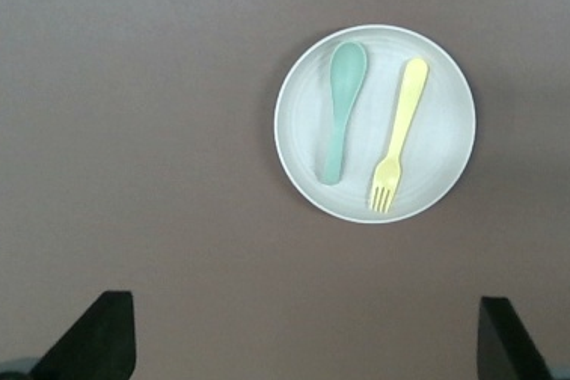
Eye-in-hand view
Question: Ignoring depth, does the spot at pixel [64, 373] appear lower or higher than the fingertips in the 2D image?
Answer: lower

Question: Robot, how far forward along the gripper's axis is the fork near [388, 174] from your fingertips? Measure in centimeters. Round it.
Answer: 43 cm

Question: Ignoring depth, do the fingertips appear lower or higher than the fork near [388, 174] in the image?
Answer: lower

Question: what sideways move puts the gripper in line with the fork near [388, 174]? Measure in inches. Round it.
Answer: right 2 in

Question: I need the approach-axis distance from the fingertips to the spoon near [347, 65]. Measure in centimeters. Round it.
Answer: 42 cm

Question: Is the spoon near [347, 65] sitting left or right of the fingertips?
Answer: right

